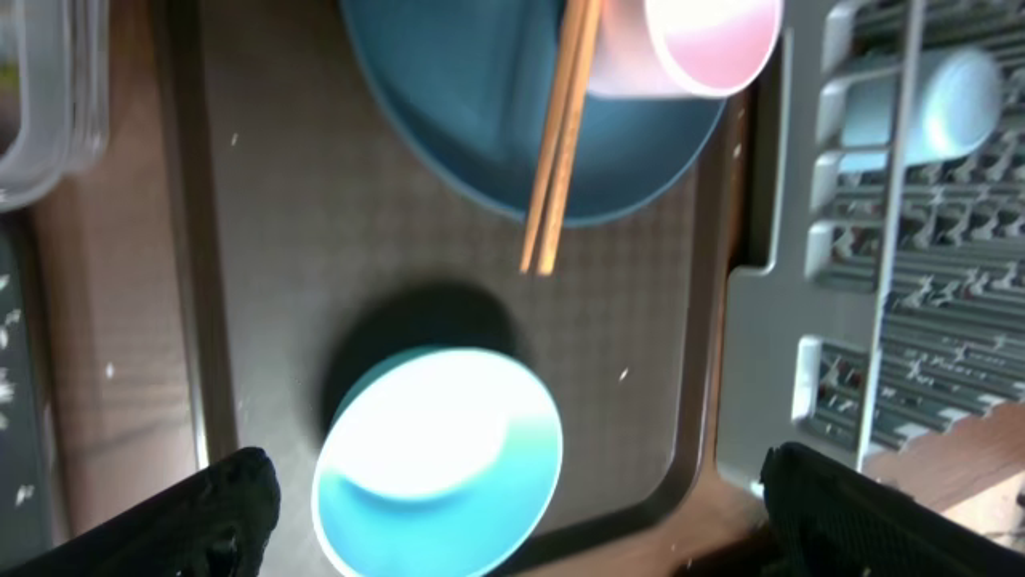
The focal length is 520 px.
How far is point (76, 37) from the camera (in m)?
0.13
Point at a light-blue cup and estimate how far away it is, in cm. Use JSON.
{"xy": [446, 531], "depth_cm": 27.4}
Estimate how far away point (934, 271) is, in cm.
44.6
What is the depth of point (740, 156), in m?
0.35
